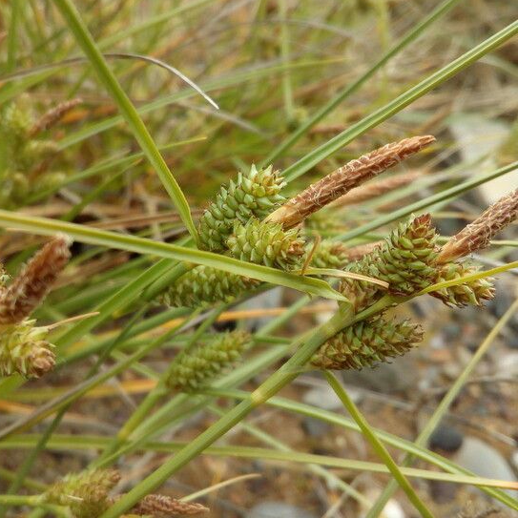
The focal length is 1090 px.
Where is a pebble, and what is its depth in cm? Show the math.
Pixel: (484, 461)
Edge pixels: (461, 446), (517, 492)
Size in pixels = sqrt((517 - 461)**2 + (492 - 446)**2) = 72 px
True size ~ 1.7 cm
Distance from the camera = focal length * true size / size in pixels = 1090 * 1.7 / 72 = 25.7 cm
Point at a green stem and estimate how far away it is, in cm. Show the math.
Pixel: (244, 407)
Edge pixels: (104, 516), (390, 299)
Size in pixels = sqrt((390 - 104)**2 + (516 - 299)**2) = 359 px
True size ~ 4.7 cm
Distance from the camera = focal length * true size / size in pixels = 1090 * 4.7 / 359 = 14.3 cm
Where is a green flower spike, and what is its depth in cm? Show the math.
Pixel: (367, 344)
Edge pixels: (311, 360), (421, 330)
Size in pixels = sqrt((421 - 311)**2 + (360 - 330)**2) = 114 px
True size ~ 1.4 cm
Distance from the camera = focal length * true size / size in pixels = 1090 * 1.4 / 114 = 13.4 cm
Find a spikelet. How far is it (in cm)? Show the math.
Pixel: (346, 179)
Edge pixels: (272, 221), (432, 137)
Size in pixels = sqrt((432 - 272)**2 + (221 - 137)**2) = 181 px
True size ~ 2.3 cm
Distance from the camera = focal length * true size / size in pixels = 1090 * 2.3 / 181 = 13.9 cm
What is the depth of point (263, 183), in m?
0.14
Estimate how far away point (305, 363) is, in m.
0.14
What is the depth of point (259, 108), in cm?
31.6
